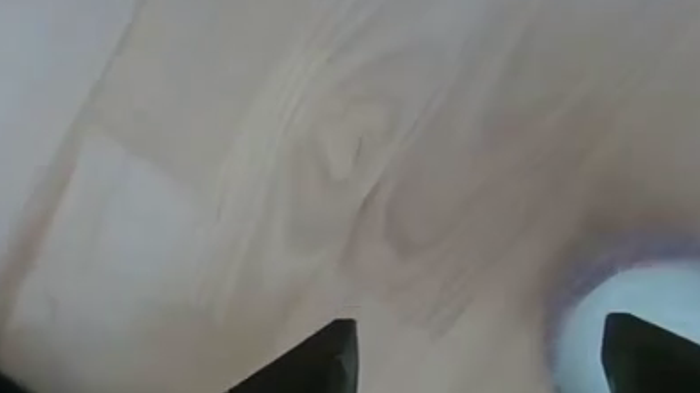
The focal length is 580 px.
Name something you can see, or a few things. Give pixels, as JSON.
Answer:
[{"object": "white tealight", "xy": [693, 299]}]

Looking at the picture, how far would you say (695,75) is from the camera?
0.152 meters

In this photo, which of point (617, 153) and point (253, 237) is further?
point (253, 237)

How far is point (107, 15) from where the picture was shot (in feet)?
0.677

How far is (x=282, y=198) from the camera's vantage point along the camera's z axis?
7.96 inches

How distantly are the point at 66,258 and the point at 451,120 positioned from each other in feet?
0.527

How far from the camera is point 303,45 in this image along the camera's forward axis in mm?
187

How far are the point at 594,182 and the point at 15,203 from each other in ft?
0.702

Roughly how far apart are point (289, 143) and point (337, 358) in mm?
118

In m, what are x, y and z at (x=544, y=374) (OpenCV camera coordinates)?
(0.066, 0.061, 0.186)

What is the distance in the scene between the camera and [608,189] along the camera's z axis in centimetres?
16.6

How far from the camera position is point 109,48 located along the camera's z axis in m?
0.209

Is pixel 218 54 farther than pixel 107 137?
No

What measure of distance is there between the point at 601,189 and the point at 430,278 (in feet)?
0.204

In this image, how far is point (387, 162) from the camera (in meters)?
0.187

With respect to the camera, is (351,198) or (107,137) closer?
(351,198)

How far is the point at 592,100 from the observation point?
163 millimetres

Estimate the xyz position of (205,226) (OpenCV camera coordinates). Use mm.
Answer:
(-51, 11, 214)
